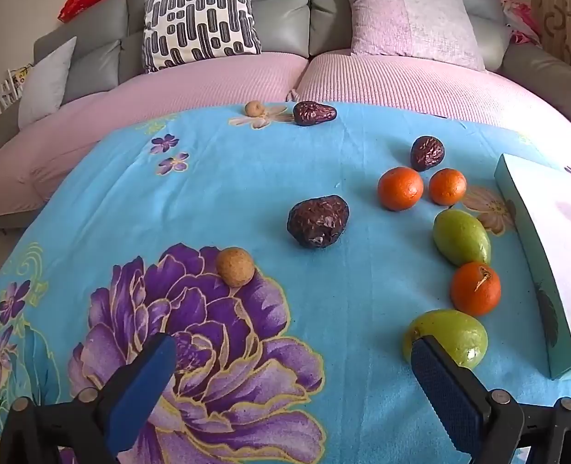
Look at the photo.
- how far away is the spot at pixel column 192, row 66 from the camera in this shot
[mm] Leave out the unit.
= 659
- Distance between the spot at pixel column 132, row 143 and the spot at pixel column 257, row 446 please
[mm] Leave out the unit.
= 397
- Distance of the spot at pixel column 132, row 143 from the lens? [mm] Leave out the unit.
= 353
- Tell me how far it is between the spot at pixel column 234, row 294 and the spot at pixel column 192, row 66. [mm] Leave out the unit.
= 733
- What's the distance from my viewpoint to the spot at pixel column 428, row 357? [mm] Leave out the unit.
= 89
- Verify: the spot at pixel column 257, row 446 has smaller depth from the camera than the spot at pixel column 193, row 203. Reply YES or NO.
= YES
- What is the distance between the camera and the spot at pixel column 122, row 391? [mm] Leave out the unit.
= 63
